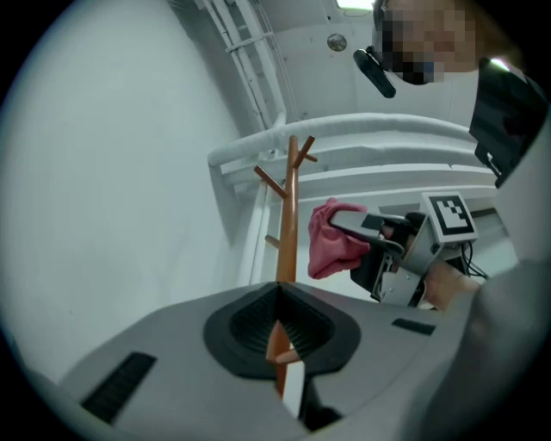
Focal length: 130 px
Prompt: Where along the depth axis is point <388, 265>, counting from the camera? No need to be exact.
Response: 14 centimeters

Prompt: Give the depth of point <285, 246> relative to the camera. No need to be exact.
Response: 21 centimeters

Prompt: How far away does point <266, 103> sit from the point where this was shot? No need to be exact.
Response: 103 centimeters

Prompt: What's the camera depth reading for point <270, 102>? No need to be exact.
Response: 104 centimeters

